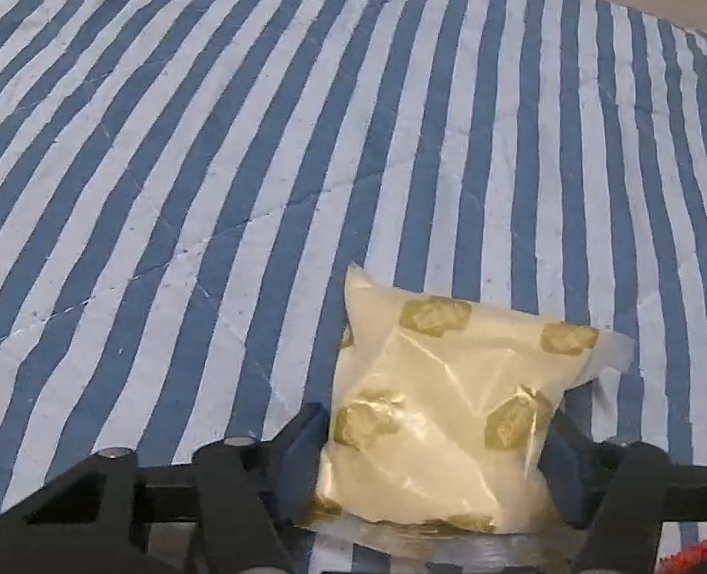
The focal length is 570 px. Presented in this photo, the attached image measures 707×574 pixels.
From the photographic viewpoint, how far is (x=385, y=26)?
0.889ft

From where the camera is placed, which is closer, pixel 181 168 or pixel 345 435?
pixel 345 435

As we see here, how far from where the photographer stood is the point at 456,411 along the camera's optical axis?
135mm

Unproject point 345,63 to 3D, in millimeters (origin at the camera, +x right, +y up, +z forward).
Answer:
(-6, 104, 252)

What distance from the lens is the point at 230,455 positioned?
0.101m

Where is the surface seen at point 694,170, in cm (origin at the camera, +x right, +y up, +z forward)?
(16.8, 5.9, 24.4)

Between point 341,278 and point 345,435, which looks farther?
point 341,278

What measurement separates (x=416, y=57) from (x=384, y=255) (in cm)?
11.8

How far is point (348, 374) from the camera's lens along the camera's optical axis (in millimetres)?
145

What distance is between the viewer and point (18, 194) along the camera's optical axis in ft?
0.599

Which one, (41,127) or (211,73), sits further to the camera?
(211,73)

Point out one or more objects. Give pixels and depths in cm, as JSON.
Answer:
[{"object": "striped blanket", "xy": [202, 106], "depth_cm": 22.5}, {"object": "pale cream snack packet", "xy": [449, 405], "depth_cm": 13.6}]

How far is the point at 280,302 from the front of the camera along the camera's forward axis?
0.598 ft

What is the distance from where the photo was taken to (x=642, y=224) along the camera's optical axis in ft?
0.729

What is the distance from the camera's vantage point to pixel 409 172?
0.223m

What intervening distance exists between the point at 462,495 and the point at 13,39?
0.267 m

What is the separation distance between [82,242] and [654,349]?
0.684 feet

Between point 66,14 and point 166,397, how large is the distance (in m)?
0.202
